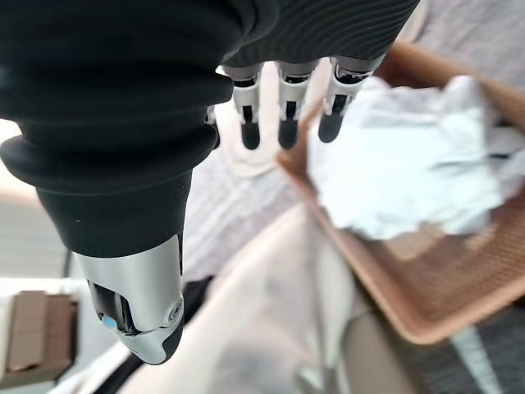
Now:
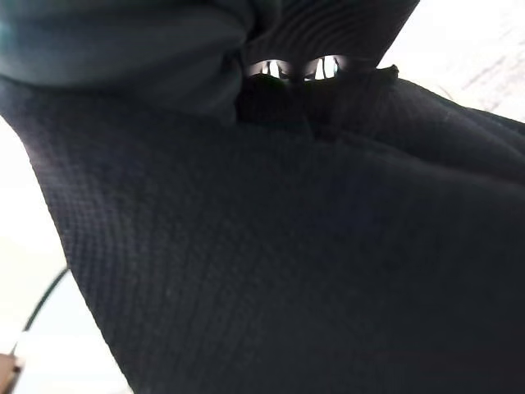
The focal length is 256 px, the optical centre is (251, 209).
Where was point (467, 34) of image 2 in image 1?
out of view
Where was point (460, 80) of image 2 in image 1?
out of view
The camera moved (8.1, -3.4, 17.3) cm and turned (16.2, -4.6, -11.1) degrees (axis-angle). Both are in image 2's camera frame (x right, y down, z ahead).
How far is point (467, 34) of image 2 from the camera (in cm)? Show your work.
Match in image 1: out of view, so can't triangulate
Depth ≈ 60.6 cm
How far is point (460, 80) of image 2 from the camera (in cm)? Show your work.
Match in image 1: out of view, so can't triangulate
Depth ≈ 55.9 cm
